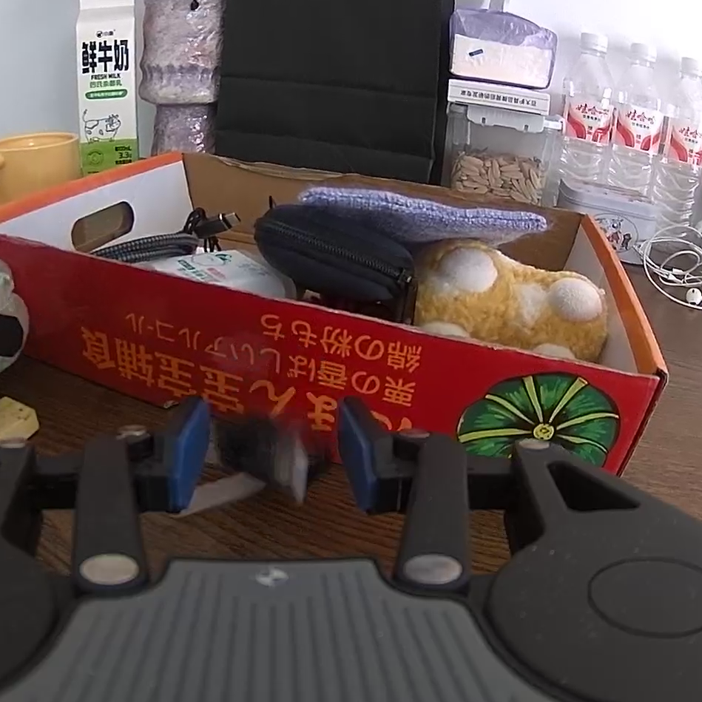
Edge to edge, how wide is the black pouch at (331, 256)? Use mm. Just the number. 33
How long is the black pouch at (331, 256)? Use mm. Just the number. 70
The black pouch at (331, 256) to the yellow plush at (471, 293), how far? Use mm. Just the number. 61
